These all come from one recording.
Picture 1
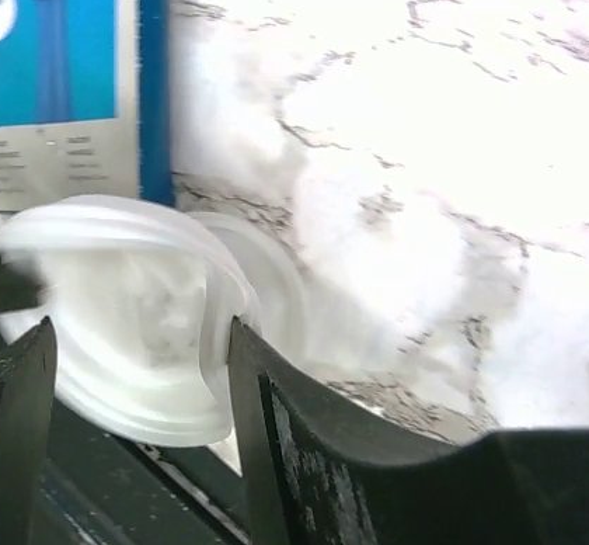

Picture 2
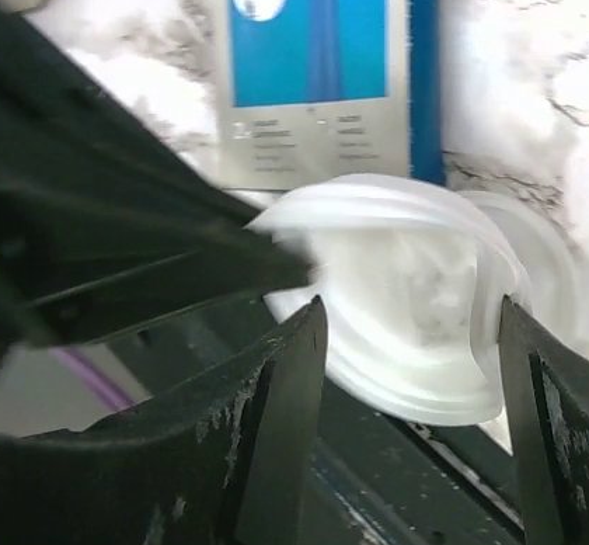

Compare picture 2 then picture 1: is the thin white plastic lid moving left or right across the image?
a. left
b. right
a
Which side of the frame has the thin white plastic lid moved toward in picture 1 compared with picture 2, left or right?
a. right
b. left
b
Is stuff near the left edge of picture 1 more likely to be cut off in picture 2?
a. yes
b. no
b
